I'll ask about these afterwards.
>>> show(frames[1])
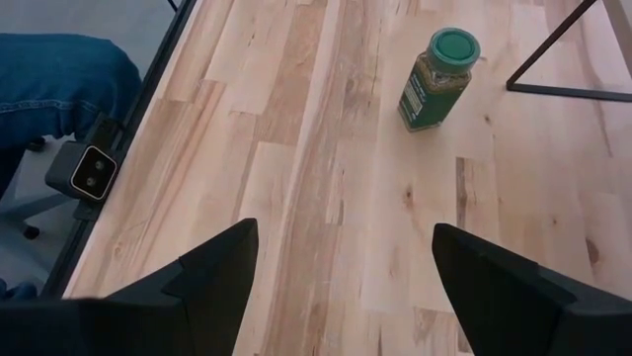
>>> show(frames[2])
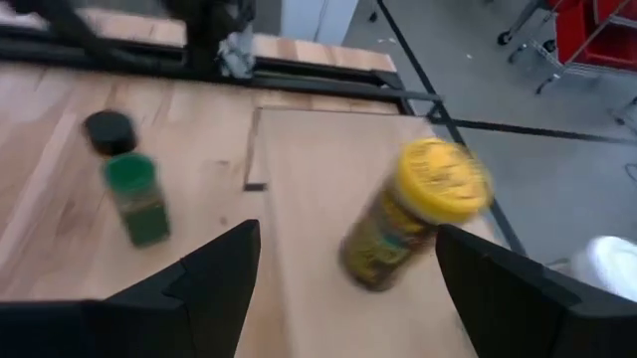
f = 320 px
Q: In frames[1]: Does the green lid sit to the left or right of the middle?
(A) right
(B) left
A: A
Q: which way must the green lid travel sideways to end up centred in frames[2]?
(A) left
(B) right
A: B
